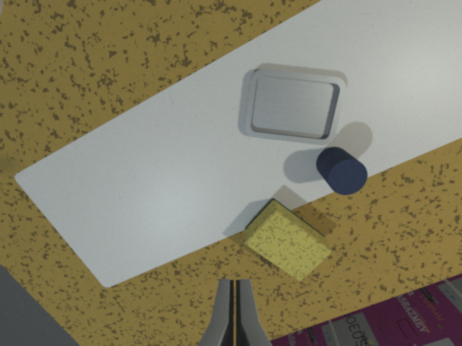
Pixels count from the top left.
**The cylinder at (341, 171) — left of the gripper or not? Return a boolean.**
False

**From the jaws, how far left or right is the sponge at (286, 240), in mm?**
Right 69 mm.

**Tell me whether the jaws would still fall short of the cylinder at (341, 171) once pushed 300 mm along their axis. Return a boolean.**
False

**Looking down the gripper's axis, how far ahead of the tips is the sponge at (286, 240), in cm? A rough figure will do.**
22 cm.

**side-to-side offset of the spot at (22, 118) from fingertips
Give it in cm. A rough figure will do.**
Left 28 cm.

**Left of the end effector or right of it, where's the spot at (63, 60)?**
Left.

